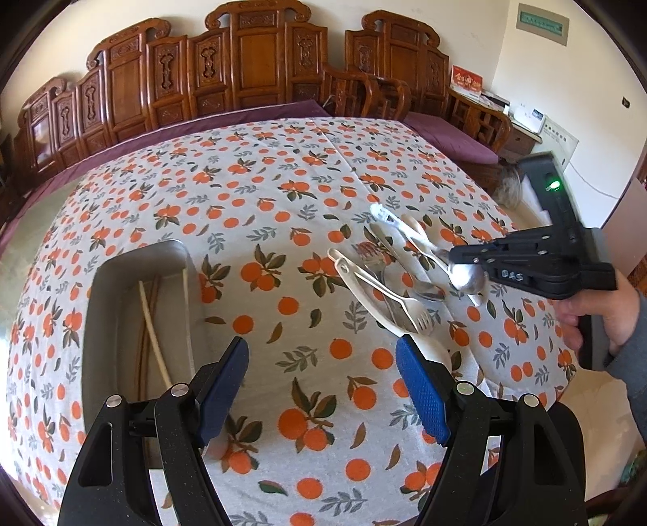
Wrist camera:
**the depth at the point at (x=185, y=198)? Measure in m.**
0.350m

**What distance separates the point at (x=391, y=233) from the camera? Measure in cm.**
32.9cm

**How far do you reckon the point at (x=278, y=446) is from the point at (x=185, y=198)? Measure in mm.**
375mm

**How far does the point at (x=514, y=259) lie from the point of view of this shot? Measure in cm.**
16.3cm

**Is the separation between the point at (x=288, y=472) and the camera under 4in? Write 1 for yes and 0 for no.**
0

